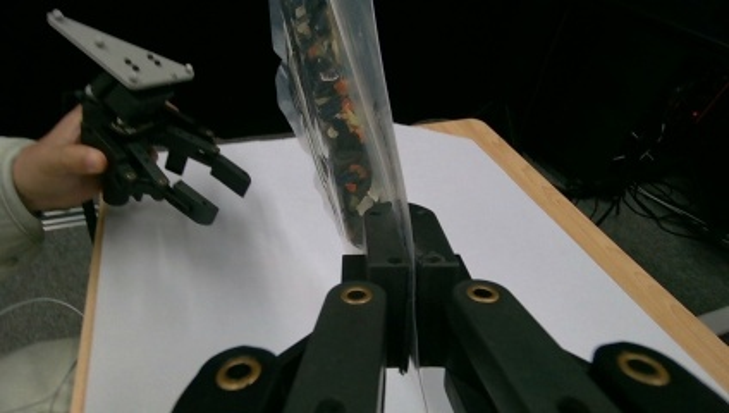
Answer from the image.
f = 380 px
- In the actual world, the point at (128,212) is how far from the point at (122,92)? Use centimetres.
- 16.9 cm
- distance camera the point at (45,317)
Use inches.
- 37.9 in
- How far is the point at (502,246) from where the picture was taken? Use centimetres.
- 43.0 cm
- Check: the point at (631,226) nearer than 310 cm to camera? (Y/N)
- Y
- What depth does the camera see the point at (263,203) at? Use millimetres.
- 436 mm
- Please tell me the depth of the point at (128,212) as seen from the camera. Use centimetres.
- 40.2 cm
